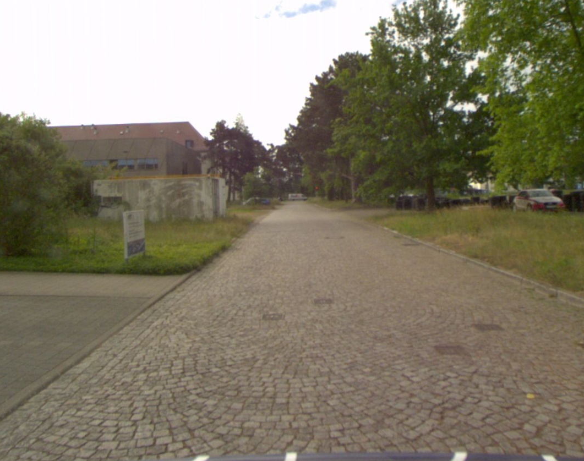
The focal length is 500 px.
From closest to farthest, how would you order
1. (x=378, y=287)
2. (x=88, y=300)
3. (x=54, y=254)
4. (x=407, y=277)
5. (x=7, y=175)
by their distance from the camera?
(x=88, y=300), (x=378, y=287), (x=407, y=277), (x=7, y=175), (x=54, y=254)

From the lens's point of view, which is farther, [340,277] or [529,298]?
[340,277]

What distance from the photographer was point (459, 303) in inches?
308

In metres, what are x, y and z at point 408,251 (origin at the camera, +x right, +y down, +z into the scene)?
(3.49, 0.59, 15.14)

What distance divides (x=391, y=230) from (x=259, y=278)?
1099 centimetres

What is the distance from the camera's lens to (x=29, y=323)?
6983 millimetres

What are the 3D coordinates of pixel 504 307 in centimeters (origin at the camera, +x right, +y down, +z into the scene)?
(313, 113, 747)

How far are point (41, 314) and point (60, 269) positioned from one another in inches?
143

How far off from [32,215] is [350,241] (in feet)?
35.4

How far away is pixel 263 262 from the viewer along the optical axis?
13086 mm

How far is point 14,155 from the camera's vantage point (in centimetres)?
1087

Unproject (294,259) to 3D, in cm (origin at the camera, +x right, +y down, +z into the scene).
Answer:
(5, 76, 1329)

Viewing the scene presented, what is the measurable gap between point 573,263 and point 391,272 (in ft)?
11.5

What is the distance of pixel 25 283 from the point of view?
9.83 meters

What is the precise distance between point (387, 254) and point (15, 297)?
9408 millimetres

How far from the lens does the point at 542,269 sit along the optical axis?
363 inches

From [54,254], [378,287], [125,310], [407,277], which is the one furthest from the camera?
[54,254]

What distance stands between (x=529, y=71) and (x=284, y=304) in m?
8.80

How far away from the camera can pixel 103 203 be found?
2507cm

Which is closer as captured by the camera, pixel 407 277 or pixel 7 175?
pixel 407 277

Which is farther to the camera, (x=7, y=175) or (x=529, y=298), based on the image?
(x=7, y=175)

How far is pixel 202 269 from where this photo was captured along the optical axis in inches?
472

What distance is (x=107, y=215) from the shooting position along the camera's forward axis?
25.1 metres
